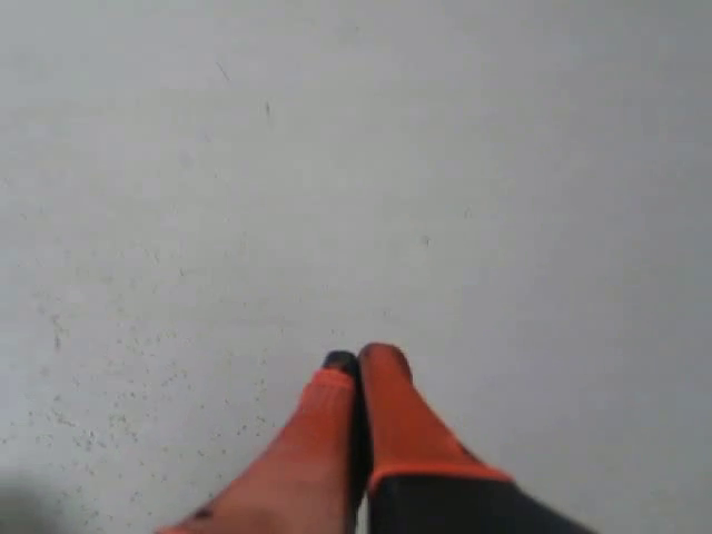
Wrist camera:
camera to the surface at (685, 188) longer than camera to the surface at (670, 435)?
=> Yep.
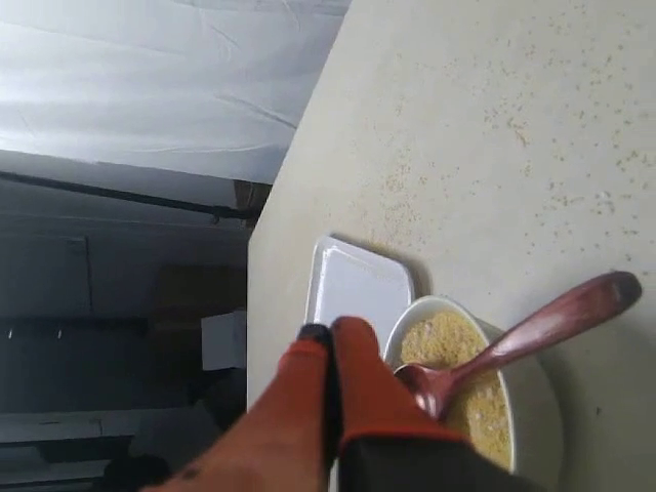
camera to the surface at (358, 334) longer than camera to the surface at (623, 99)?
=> Nope.
